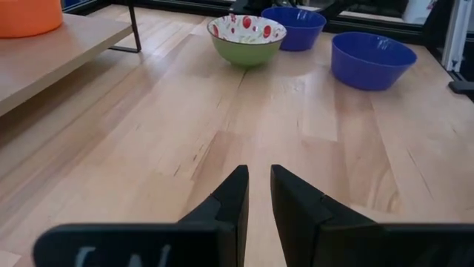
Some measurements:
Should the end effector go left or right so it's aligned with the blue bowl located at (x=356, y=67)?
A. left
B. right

B.

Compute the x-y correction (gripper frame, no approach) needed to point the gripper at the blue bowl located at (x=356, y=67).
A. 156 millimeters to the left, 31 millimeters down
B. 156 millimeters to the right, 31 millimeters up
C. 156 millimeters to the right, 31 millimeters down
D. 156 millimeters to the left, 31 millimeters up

B.

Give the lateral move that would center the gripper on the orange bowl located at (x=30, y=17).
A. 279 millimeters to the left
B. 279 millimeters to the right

A.

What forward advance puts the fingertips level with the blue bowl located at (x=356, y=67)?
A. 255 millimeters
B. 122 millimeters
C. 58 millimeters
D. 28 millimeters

A.

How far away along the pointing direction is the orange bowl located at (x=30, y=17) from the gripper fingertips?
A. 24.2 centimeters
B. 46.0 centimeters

A.

